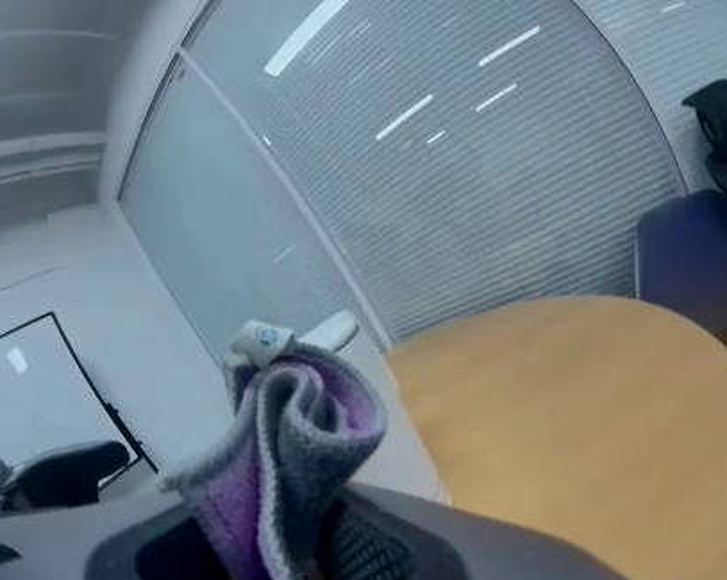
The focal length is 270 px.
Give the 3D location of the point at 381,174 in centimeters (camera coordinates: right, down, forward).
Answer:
(6.6, -36.5, 86.4)

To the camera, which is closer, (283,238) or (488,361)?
(488,361)

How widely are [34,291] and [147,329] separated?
0.772m

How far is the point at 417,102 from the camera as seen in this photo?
30.17 inches

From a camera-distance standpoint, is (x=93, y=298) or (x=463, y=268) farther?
(x=93, y=298)

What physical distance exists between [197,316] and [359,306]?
3.336ft

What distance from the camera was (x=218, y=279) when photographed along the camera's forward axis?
1.225 metres

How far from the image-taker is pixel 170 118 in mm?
1040

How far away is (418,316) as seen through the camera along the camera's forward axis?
3.135 feet

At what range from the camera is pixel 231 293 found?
1221mm

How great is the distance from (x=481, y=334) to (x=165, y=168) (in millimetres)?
1580

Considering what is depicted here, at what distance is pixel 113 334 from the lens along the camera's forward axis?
1117 mm

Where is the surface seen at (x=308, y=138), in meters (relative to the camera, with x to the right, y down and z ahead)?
(-0.167, -0.535, 0.897)

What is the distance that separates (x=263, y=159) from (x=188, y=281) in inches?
32.46

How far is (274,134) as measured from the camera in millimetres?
927

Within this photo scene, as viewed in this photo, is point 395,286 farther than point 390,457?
Yes

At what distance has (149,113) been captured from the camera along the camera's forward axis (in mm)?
1057

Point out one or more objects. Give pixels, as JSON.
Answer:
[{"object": "bunched cloth", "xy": [286, 473]}, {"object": "kettle", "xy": [277, 338]}]
